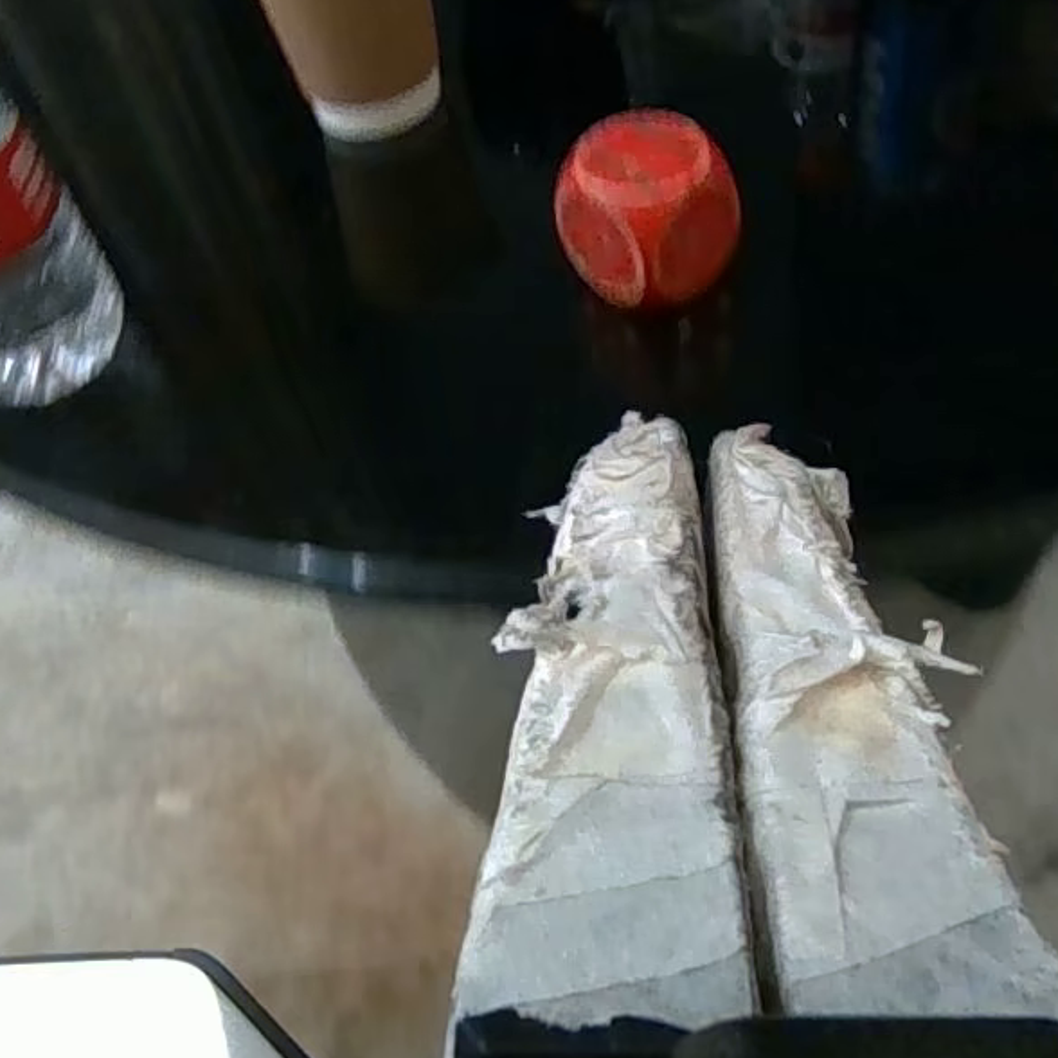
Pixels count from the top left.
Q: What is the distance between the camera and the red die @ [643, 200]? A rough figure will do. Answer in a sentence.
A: The camera is separated from the red die @ [643, 200] by 15 inches.
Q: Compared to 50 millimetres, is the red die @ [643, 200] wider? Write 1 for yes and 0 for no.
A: 1
